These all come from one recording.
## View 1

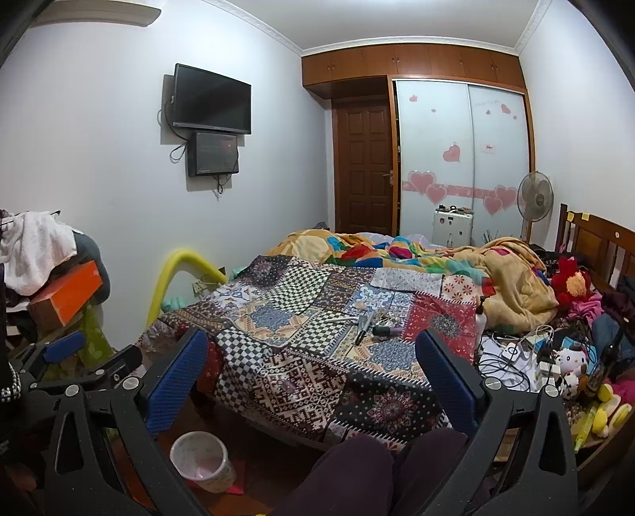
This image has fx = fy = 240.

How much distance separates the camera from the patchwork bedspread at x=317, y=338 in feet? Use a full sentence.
The picture puts the patchwork bedspread at x=317, y=338 at a depth of 2.1 ft.
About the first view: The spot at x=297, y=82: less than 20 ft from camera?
Yes.
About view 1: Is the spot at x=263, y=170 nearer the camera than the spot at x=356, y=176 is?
Yes.
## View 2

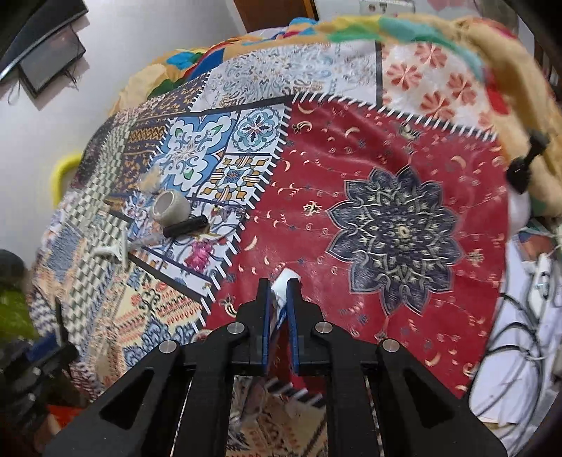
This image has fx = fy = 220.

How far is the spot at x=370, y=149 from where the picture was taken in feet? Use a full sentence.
From the lens, the spot at x=370, y=149 is about 0.5 ft away.
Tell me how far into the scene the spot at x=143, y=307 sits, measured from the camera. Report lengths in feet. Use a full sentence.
In this image, the depth of the spot at x=143, y=307 is roughly 0.5 ft.
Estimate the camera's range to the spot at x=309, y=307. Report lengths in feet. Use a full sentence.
The distance between the lens and the spot at x=309, y=307 is 0.3 ft.
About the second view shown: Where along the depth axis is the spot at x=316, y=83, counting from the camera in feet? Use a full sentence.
The z-distance from the camera to the spot at x=316, y=83 is 0.6 ft.
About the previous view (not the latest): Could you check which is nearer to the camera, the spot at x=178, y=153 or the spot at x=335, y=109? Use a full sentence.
Of the spot at x=178, y=153 and the spot at x=335, y=109, the shallower in depth is the spot at x=178, y=153.
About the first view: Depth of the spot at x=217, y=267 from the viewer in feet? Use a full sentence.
The distance from the camera to the spot at x=217, y=267 is 5.6 ft.
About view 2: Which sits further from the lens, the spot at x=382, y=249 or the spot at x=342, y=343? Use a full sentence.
Looking at the spot at x=342, y=343 and the spot at x=382, y=249, the one further back is the spot at x=382, y=249.
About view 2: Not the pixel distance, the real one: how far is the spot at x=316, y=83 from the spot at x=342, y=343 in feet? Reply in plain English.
Straight-line distance, the spot at x=316, y=83 to the spot at x=342, y=343: 0.8 ft.
